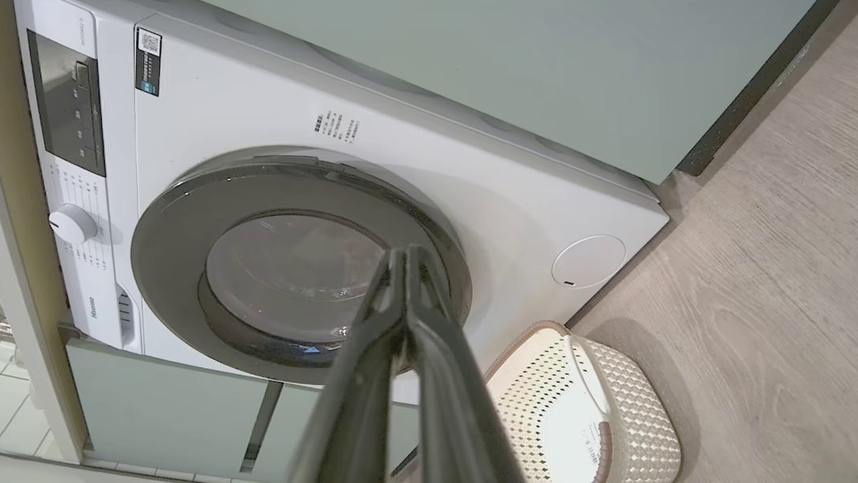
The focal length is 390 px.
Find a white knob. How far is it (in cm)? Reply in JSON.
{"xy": [72, 224], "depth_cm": 51.9}
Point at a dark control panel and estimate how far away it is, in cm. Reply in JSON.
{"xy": [65, 104], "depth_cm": 44.1}
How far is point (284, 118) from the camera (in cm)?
42.7
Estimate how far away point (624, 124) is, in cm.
45.9
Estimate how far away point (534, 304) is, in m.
0.64
